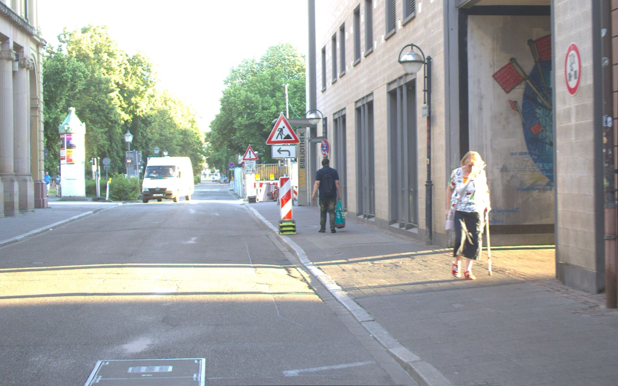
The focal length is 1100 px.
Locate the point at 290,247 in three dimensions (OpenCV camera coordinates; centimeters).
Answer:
(-35, 123, 2358)

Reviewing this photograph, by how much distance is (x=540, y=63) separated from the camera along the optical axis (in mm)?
19372

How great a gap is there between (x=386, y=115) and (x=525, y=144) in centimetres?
845

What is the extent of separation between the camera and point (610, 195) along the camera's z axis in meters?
11.7

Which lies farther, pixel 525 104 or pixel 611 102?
pixel 525 104

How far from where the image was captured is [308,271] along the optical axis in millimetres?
17779

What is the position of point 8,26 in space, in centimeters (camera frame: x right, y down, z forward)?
(-1003, -543, 3702)

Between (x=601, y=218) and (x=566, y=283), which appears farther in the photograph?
(x=566, y=283)

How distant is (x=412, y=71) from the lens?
2379cm

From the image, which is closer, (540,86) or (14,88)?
(540,86)

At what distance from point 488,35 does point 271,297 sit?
25.2 ft

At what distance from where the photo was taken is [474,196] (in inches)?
561

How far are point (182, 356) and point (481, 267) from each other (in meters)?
5.98

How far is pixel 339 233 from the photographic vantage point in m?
25.9

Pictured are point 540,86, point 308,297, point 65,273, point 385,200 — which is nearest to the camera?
point 308,297

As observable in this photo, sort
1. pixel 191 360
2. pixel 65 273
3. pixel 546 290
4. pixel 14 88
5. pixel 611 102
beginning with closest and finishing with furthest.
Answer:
1. pixel 191 360
2. pixel 611 102
3. pixel 546 290
4. pixel 65 273
5. pixel 14 88

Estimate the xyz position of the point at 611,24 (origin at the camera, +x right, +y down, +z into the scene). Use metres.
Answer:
(3.23, -1.73, 11.67)

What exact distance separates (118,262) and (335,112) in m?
22.4

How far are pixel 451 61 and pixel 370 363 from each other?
1130cm

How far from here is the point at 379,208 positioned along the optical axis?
2973 cm

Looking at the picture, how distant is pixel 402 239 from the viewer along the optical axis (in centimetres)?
2263

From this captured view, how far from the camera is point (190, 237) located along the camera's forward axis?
26.1 meters

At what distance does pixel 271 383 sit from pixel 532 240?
1207cm
